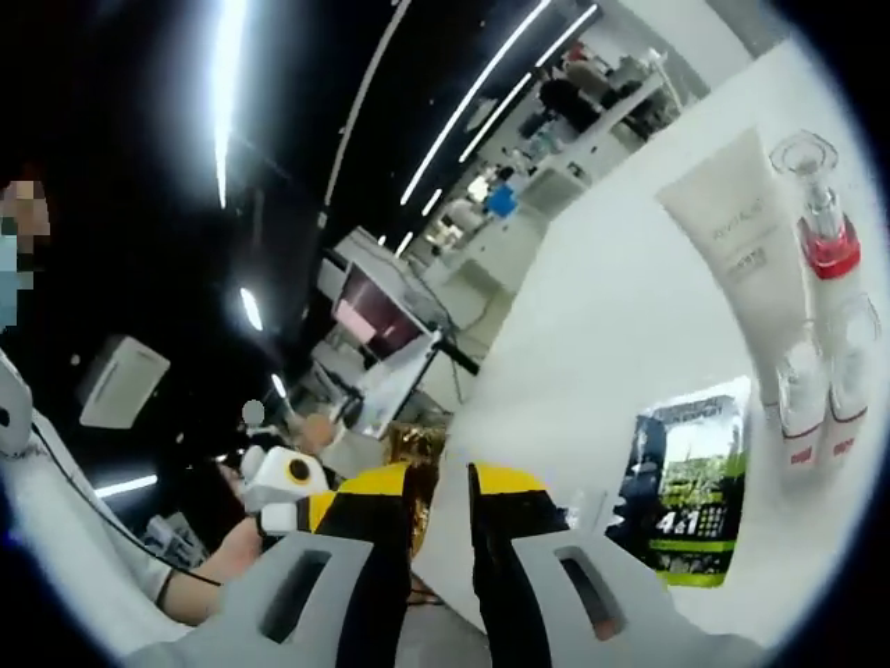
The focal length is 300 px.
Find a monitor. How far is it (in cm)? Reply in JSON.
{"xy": [371, 316], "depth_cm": 72.7}
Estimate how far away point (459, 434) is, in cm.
53.6
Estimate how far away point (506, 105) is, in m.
3.692
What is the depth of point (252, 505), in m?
0.190
